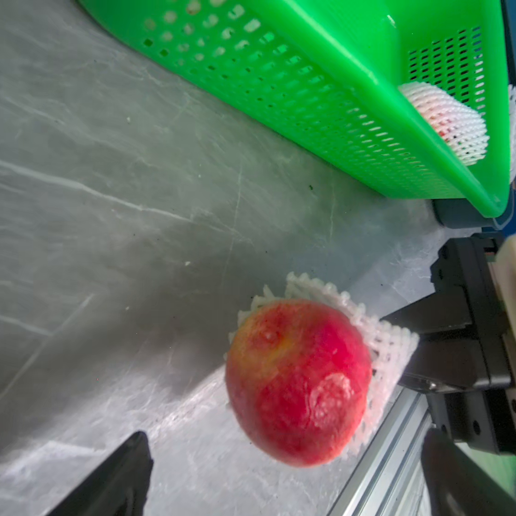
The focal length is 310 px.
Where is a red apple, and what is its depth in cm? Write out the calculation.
Location: (300, 363)
Endpoints: (227, 355), (365, 406)
Span in the image = √((365 − 227)² + (406 − 355)²) = 147 px
True span ≈ 5.3 cm
Depth = focal length × true span / span in the image = 310 × 5.3 / 147 = 11.2 cm
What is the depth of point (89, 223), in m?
0.13
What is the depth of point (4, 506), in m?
0.11
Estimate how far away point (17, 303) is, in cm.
11.6
